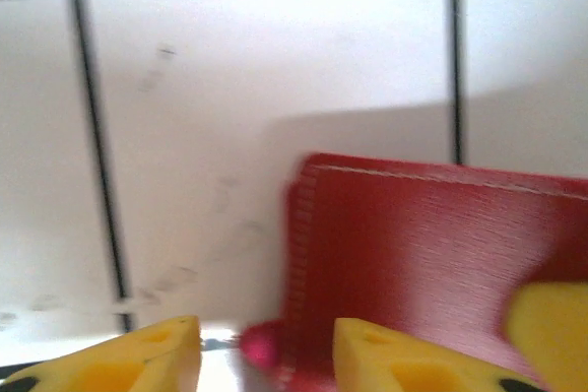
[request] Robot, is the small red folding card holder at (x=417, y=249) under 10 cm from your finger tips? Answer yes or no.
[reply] yes
